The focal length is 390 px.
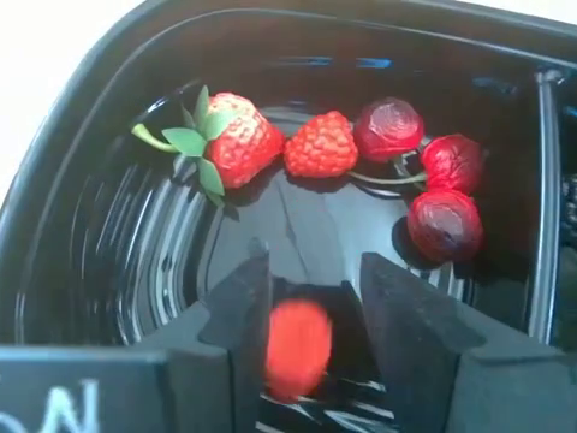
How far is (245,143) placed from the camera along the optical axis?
129 mm

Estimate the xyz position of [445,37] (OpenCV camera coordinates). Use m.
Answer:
(0.047, -0.054, 0.119)

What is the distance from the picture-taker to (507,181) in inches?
5.15

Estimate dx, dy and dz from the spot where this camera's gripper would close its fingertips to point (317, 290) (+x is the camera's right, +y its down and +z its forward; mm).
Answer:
(3, 8, 32)

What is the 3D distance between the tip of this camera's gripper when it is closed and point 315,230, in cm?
4.0

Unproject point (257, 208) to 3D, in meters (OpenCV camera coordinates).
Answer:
(-0.012, -0.003, 0.148)

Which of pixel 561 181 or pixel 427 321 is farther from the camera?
pixel 561 181

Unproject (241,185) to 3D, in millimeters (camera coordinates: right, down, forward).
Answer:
(-17, -11, 138)

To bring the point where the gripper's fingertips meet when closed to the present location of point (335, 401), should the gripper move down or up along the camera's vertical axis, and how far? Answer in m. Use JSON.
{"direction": "down", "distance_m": 0.043}

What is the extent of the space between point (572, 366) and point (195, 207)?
0.13 metres

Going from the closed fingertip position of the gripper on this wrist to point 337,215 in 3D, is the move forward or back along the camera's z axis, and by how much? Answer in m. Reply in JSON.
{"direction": "forward", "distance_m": 0.038}

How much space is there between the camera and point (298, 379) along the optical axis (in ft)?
0.40

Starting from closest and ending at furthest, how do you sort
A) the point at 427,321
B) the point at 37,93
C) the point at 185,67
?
the point at 427,321 → the point at 185,67 → the point at 37,93

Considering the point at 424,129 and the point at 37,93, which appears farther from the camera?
the point at 37,93

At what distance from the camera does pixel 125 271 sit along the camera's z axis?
0.448 ft

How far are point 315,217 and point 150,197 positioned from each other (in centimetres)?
6.1

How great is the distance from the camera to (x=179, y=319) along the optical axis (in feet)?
0.23

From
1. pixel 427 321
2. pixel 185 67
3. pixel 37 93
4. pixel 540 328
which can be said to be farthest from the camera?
pixel 37 93

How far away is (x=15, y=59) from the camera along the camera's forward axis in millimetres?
172

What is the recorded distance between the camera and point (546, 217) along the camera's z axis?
0.12m

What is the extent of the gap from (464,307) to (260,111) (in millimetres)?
103

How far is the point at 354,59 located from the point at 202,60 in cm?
5.1

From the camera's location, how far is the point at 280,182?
14.9 cm

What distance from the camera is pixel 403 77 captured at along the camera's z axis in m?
0.13

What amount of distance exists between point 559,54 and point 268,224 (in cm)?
10.5

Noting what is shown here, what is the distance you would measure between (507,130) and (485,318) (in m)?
0.09

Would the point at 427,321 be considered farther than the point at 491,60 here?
No
